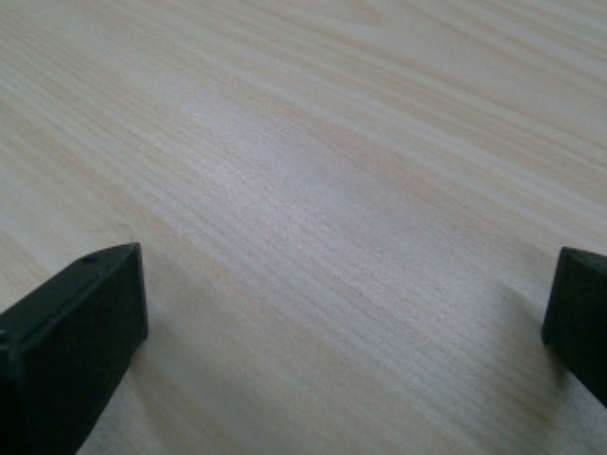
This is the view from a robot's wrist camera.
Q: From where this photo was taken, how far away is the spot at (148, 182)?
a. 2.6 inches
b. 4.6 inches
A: b
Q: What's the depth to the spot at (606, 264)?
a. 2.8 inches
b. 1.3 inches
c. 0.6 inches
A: a
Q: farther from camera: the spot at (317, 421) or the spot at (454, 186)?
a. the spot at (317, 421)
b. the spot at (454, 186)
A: b
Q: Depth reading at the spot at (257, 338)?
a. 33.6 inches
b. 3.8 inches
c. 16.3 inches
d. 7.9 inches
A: b
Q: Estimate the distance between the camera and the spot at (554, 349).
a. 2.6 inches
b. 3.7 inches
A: b
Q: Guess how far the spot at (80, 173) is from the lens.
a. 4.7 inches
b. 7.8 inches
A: a
